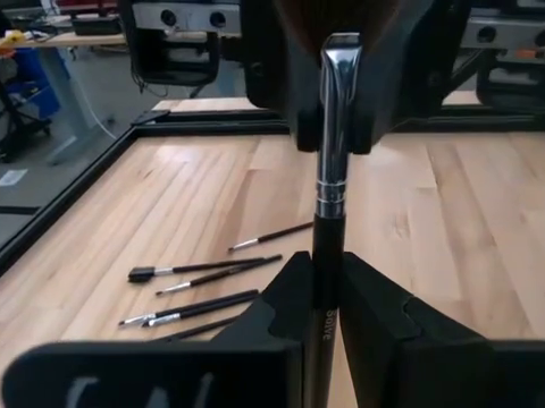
<question>Who's farther from the camera here, point (142, 286) or the large brush near (330, 170)?</question>
<answer>point (142, 286)</answer>
<question>What's the camera's distance to point (321, 230)?</question>
<answer>9.1 cm</answer>
<question>Tell me how far into the scene point (372, 255) sits, measured from the camera.</question>
<answer>41.3 cm</answer>
<question>Tell me the distance from the viewpoint to point (8, 96).</question>
<answer>279.0 cm</answer>
<question>Along the viewing direction, how far away is point (251, 119)?</question>
<answer>72.4 cm</answer>
<question>Hey, which is nearer the camera, point (479, 42) or point (354, 277)?</question>
<answer>point (354, 277)</answer>
